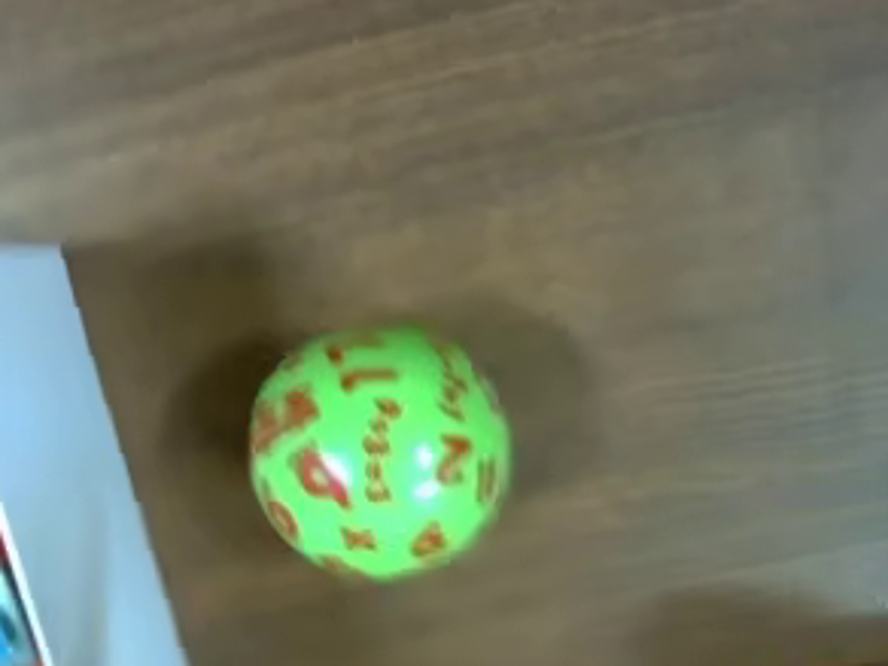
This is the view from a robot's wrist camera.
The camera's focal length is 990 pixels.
Quick check: the ball at pixel (375, 415) wider than 1.7 inches? True or false? -> True.
Please report the distance between the lens and the ball at pixel (375, 415). -> ~9.0 inches.
